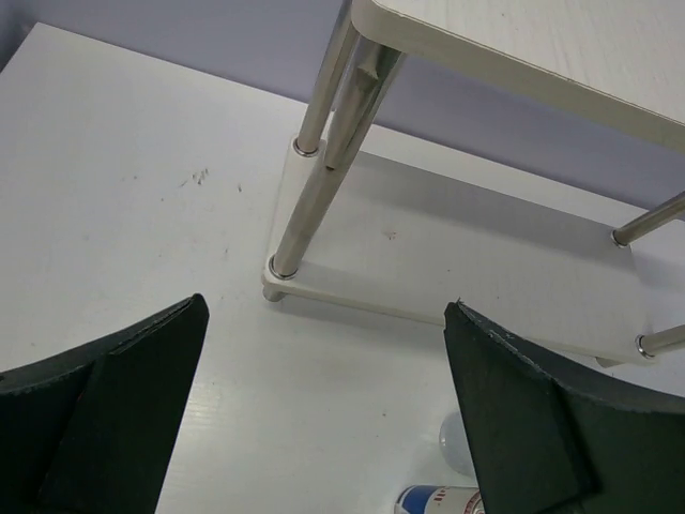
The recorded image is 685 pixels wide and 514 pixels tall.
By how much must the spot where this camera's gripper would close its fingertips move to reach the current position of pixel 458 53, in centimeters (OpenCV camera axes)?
(5.6, -10.6, 2.8)

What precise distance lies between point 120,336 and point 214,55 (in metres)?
0.548

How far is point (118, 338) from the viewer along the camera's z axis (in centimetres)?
10.2

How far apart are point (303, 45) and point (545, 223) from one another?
0.392 m

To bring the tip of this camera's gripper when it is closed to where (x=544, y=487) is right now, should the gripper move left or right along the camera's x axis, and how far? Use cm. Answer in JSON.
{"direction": "right", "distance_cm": 4.4}

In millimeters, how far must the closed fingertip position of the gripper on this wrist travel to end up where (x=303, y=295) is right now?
272

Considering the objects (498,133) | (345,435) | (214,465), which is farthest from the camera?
(498,133)

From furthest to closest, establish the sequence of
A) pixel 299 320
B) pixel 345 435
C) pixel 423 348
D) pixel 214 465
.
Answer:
pixel 423 348 → pixel 299 320 → pixel 345 435 → pixel 214 465

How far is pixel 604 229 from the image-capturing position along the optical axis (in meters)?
0.589

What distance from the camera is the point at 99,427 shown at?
0.084 metres

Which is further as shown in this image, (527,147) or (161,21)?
(527,147)

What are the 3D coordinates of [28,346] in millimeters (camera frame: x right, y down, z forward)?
(-283, 78, 375)

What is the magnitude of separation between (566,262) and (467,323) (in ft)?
1.585

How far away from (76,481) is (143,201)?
439 mm

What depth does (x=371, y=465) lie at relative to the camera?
1.380 ft

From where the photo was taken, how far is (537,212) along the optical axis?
561 millimetres

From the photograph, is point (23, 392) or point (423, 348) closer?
point (23, 392)

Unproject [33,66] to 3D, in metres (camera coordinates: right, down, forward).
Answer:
(-0.369, -0.232, 0.498)

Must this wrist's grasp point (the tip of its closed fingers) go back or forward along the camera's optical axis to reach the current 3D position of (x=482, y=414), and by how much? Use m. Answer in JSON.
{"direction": "back", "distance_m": 0.038}

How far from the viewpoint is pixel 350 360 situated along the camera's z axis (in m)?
0.461

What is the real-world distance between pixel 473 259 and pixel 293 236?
0.800 feet

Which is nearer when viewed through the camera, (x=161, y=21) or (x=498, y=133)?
(x=161, y=21)

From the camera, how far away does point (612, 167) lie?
0.673 meters

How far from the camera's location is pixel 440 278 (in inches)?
18.29

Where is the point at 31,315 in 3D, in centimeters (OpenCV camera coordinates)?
(-28.8, 5.2, 38.6)

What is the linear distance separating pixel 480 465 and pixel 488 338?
0.116 ft

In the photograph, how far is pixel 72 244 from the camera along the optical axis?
42.4cm
